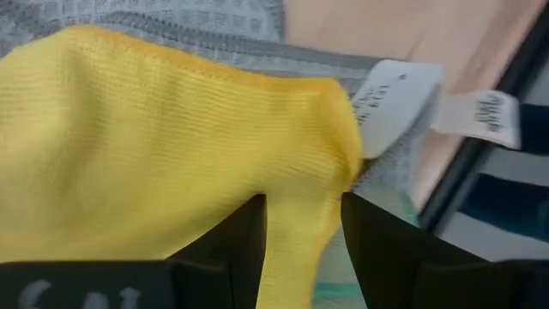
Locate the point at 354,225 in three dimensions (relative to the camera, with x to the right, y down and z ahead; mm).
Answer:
(25, 22, 89)

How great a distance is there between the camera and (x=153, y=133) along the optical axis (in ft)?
0.314

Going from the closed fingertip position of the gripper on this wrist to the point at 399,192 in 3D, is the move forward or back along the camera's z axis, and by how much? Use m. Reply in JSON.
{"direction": "forward", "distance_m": 0.040}

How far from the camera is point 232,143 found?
10.4 centimetres

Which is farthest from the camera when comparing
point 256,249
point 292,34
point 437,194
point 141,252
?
point 437,194

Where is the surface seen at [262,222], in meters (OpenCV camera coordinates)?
(-0.004, 0.021, 0.089)

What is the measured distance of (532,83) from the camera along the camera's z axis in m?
0.153

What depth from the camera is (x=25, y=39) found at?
0.331 ft

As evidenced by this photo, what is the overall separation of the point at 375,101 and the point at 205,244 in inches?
3.81

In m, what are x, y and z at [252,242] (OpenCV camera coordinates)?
(-0.007, 0.023, 0.075)

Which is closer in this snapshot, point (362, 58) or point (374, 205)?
point (374, 205)

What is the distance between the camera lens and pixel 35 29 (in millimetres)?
102

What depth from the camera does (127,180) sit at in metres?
0.097

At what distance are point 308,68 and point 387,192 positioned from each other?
7.6 centimetres

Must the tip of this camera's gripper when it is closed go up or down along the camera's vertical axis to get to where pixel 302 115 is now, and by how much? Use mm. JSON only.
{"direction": "up", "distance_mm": 35}

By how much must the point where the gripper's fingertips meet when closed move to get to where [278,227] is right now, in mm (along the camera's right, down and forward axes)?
(-10, 9, 4)

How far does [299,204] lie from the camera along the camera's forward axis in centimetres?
11.3

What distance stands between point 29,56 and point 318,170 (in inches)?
3.98

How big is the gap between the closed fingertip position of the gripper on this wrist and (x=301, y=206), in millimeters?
4

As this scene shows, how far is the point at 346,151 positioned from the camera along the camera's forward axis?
11.0 centimetres

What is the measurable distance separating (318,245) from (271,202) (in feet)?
0.095

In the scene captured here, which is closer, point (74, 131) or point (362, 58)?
point (74, 131)

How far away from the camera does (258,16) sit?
11.6 cm

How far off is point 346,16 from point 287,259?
0.377 feet

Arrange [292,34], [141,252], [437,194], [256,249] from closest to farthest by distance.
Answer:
[256,249]
[141,252]
[292,34]
[437,194]

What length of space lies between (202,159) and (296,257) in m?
0.056

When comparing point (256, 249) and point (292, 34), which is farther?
point (292, 34)
